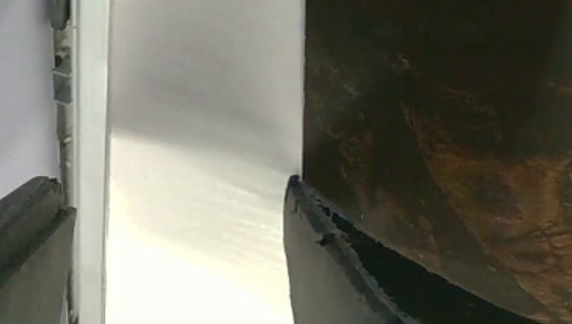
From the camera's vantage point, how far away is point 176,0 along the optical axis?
13.2cm

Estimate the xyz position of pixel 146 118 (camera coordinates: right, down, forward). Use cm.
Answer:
(-3.2, -1.0, 15.2)

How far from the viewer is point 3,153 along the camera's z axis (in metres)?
0.200

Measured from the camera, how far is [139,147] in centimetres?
15.7

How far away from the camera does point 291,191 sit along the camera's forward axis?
0.144m

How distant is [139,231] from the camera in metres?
0.175

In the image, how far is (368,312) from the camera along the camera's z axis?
0.261 feet

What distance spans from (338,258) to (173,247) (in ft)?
0.273

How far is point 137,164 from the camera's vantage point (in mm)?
161

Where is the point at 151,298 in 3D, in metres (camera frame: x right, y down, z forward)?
(-0.038, 0.038, 0.189)

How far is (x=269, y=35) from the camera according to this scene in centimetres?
13.0

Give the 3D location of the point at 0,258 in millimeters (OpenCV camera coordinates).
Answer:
(-42, 14, 97)

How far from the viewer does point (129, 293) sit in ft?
0.626

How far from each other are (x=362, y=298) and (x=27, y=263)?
56mm
